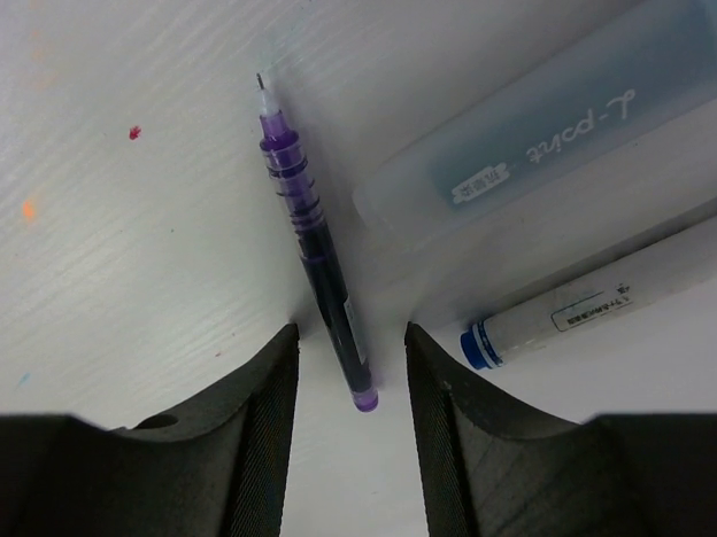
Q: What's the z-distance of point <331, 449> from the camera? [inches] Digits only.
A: 8.2
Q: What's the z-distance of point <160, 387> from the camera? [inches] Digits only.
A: 6.8
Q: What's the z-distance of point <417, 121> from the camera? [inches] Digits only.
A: 4.0
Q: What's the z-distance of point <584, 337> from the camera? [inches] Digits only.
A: 6.1
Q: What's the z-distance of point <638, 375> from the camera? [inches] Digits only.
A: 6.7
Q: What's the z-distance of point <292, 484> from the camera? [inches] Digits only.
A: 9.2
